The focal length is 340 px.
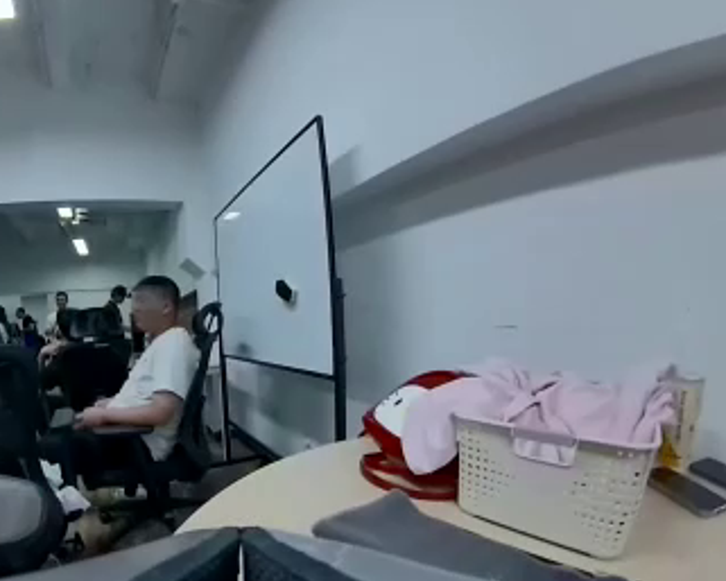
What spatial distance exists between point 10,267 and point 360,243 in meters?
4.539

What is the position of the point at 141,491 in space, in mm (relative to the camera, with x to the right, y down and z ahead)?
(-1015, 964, 1194)

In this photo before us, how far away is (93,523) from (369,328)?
1.653 meters

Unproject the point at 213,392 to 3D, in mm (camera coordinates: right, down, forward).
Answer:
(-1068, 737, 2240)

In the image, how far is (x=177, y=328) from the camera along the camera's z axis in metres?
1.350

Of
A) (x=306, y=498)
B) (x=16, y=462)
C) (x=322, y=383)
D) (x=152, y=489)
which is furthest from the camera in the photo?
(x=322, y=383)

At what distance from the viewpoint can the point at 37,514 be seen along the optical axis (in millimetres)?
68

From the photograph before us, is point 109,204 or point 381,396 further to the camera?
point 109,204

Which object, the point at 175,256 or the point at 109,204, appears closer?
the point at 109,204

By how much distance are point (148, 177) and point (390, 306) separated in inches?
95.95

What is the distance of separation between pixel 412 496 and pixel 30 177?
3205mm

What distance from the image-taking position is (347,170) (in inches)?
50.04

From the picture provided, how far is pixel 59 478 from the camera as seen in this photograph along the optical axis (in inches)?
25.13

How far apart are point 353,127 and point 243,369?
1857 millimetres

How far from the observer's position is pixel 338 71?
127.4 cm

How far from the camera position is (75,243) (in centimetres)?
342.9

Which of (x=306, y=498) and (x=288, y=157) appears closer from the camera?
(x=306, y=498)

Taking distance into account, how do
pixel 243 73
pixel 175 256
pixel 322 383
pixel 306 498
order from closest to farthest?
pixel 306 498
pixel 322 383
pixel 243 73
pixel 175 256

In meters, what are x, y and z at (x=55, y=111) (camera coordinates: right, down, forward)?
(-2.359, -1.688, 1.996)

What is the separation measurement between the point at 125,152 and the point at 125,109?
43.9cm

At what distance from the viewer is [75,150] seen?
6.881 ft

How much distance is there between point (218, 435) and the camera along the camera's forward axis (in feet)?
7.284

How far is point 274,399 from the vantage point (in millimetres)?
1993
